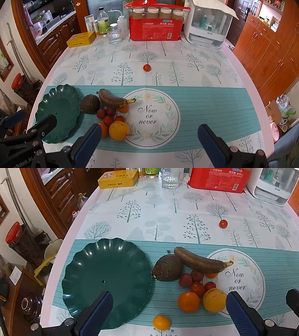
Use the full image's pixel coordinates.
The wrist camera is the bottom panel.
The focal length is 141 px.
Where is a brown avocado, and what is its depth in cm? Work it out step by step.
Pixel: (167, 267)
Endpoints: (161, 281), (176, 255)
Apparent span = sqrt((176 - 161)**2 + (281 - 255)**2) = 30 px
Real span ~ 6.5 cm
Distance = focal length * real span / apparent span = 141 * 6.5 / 30 = 30.6 cm
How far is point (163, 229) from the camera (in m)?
0.432
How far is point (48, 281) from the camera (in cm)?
31.1
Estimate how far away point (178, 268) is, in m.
0.299
